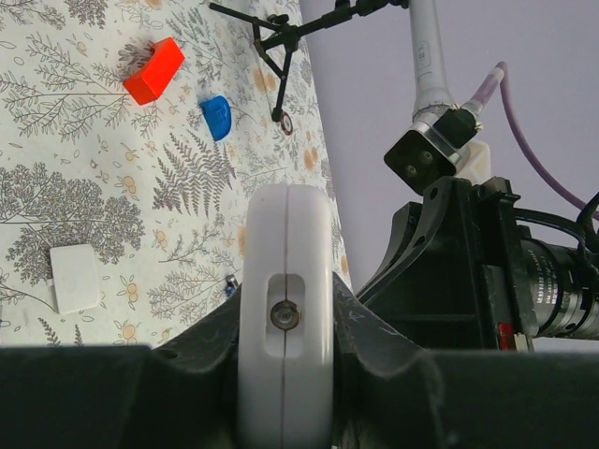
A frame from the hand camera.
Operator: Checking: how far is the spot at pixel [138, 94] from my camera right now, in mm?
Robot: ~382 mm
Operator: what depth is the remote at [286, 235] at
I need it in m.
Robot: ~0.080 m
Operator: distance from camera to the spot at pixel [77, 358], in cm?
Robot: ~3.3 cm
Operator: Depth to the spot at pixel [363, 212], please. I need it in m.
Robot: ~0.872 m
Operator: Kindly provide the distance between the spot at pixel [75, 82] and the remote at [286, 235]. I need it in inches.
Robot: ~13.0 in
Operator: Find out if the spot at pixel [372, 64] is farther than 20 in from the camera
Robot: Yes
